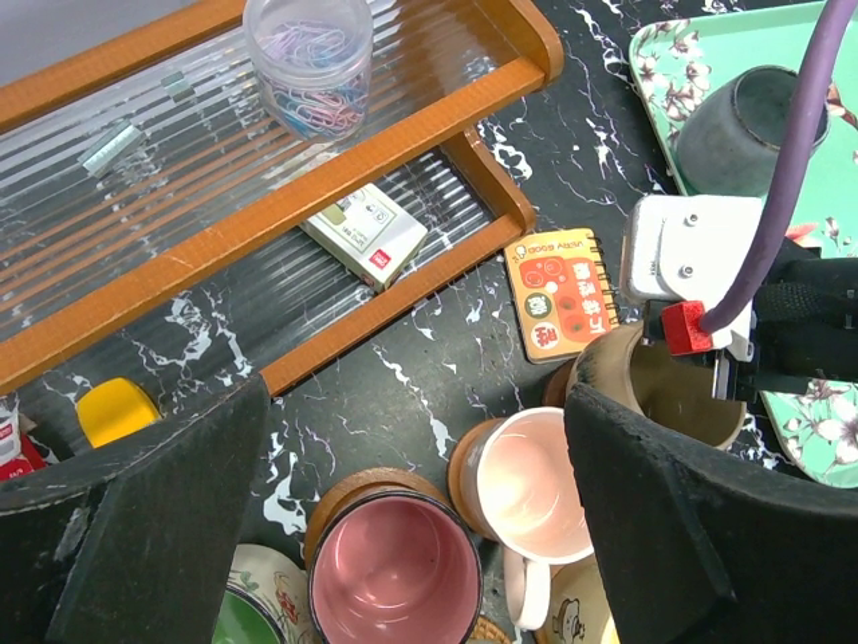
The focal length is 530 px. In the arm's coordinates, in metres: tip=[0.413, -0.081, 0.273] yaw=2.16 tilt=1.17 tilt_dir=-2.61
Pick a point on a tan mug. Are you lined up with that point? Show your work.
Tan mug: pixel (668, 389)
Where the gripper would land if lowered straight down: (375, 449)
Gap right in the picture ≈ 0.205 m
Gap up in the picture ≈ 0.040 m
Picture right, in the arm's axes = (cos(yaw), sin(yaw)) = (cos(2.16), sin(2.16)) = (-0.556, 0.831)
Picture up, in the arm's axes = (-sin(yaw), cos(yaw)) = (-0.831, -0.556)
Move = gap right × picture right + gap up × picture up = 0.205 × (-0.556, 0.831) + 0.040 × (-0.831, -0.556) = (-0.147, 0.148) m
Goal = tip + move = (0.413, -0.081) + (-0.147, 0.148) = (0.266, 0.067) m
Length of the move = √((-0.147)² + 0.148²) = 0.209 m
Lined up (within 0.02 m)? 0.209 ≥ 0.02, so no
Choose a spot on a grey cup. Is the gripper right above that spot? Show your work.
Grey cup: pixel (731, 137)
Where the gripper would land if lowered straight down: (375, 449)
Gap right in the picture ≈ 0.264 m
Gap up in the picture ≈ 0.233 m
Picture right, in the arm's axes = (cos(yaw), sin(yaw)) = (cos(2.16), sin(2.16)) = (-0.556, 0.831)
Picture up, in the arm's axes = (-sin(yaw), cos(yaw)) = (-0.831, -0.556)
Move = gap right × picture right + gap up × picture up = 0.264 × (-0.556, 0.831) + 0.233 × (-0.831, -0.556) = (-0.340, 0.090) m
Goal = tip + move = (0.413, -0.081) + (-0.340, 0.090) = (0.073, 0.009) m
Length of the move = √((-0.340)² + 0.090²) = 0.352 m
Lined up (within 0.02 m)? 0.352 ≥ 0.02, so no
